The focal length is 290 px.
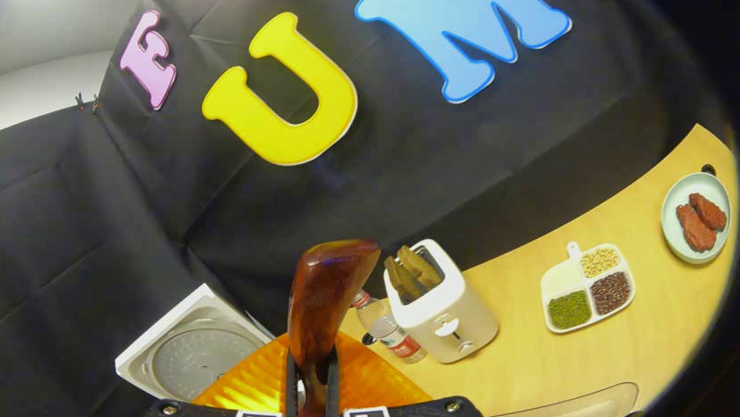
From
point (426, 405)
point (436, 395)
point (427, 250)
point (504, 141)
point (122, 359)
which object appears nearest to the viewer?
point (426, 405)

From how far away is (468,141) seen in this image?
0.508m

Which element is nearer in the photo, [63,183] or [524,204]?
[524,204]

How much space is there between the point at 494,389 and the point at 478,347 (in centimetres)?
10.3

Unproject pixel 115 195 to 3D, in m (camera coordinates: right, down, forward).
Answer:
(-0.914, -0.055, 0.745)

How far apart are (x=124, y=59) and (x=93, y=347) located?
3.957 feet

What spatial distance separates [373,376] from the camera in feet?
0.315

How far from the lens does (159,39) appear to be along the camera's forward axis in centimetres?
50.7

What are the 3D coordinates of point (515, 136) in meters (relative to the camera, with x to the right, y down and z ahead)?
(0.278, -0.146, 0.474)

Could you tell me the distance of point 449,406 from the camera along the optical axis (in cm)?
6.9

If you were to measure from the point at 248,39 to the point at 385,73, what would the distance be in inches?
12.52

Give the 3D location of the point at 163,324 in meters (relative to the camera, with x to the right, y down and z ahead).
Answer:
(-0.285, 0.194, 0.304)

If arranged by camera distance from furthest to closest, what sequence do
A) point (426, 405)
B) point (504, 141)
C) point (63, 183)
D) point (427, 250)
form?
point (63, 183) → point (427, 250) → point (504, 141) → point (426, 405)

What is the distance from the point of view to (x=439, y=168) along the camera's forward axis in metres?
0.550

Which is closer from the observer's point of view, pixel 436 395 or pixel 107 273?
pixel 436 395

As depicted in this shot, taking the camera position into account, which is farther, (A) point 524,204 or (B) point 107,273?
(B) point 107,273

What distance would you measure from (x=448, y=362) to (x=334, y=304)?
496 millimetres

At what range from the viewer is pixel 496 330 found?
43.6 cm

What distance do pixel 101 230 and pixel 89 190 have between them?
0.210m

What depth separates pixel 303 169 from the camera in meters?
0.622

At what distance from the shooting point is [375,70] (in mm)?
483

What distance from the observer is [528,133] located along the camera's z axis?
0.462 meters

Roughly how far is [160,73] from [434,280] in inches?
34.61
